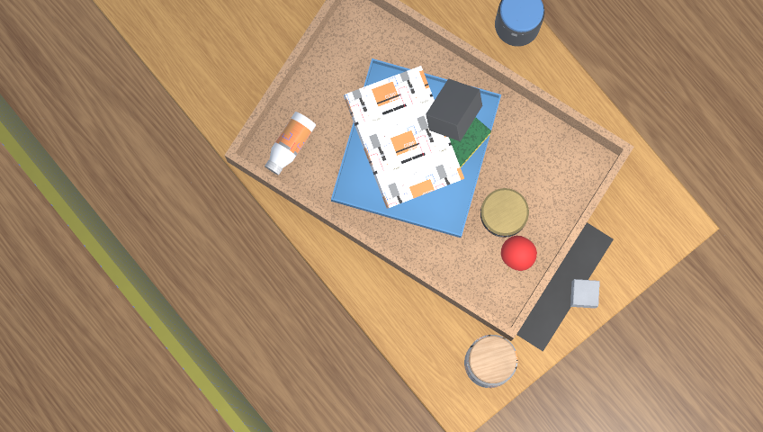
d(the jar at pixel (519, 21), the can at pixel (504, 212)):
0.34 m
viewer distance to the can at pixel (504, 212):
3.56 m
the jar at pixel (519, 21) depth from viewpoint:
3.52 m
